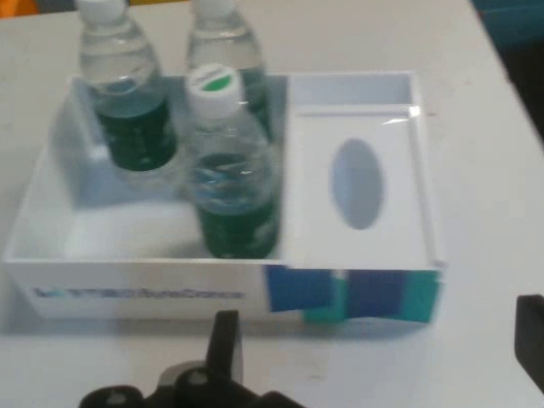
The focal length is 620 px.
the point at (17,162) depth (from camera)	59.5 centimetres
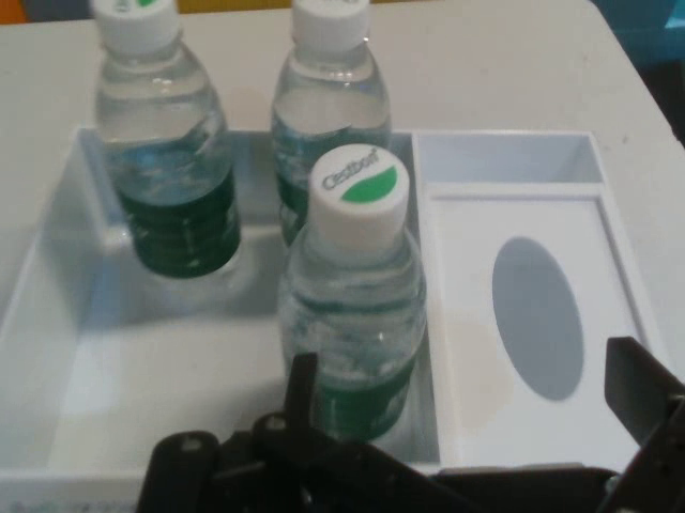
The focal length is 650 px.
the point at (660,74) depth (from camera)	104.5 centimetres
